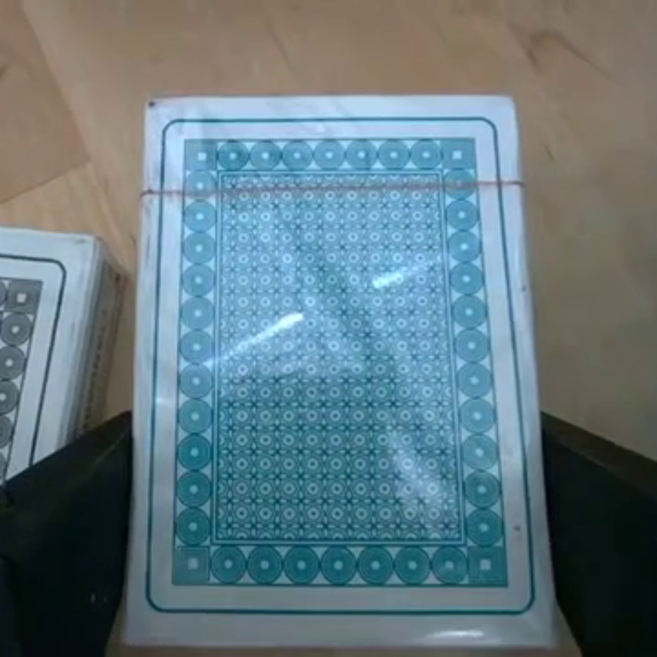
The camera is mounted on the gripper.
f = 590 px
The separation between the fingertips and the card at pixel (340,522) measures two centimetres.
